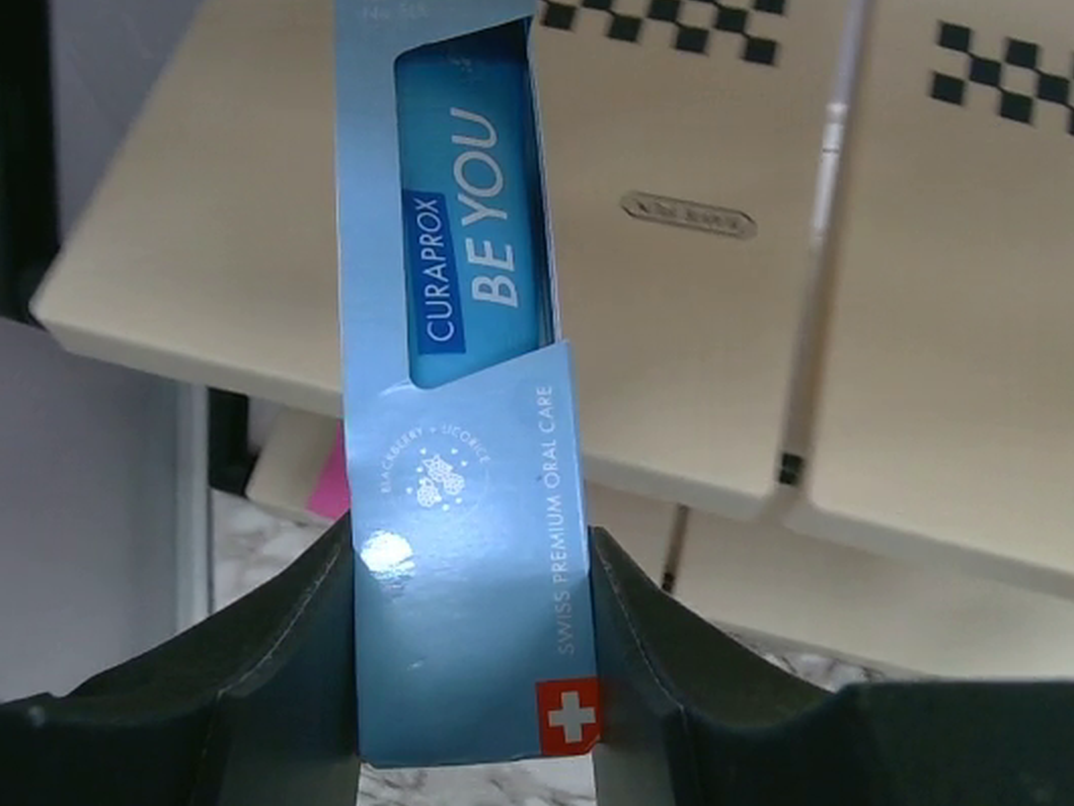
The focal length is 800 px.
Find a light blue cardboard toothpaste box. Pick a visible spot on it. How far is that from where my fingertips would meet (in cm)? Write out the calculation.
Where the fingertips would meet: at (486, 541), depth ≈ 14.9 cm
Light blue cardboard toothpaste box: at (477, 645), depth ≈ 11.9 cm
Ahead = object depth - fingertip depth = 11.9 - 14.9 = -3.0 cm
Right of the fingertips ≈ 0.0 cm
Down from the fingertips ≈ 1.2 cm
Total distance = √(ahead² + right² + down²) = √((-3.0)² + 0.0² + 1.2²) = 3.2 cm
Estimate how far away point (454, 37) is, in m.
0.143
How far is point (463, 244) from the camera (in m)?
0.139
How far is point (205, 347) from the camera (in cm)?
23.6
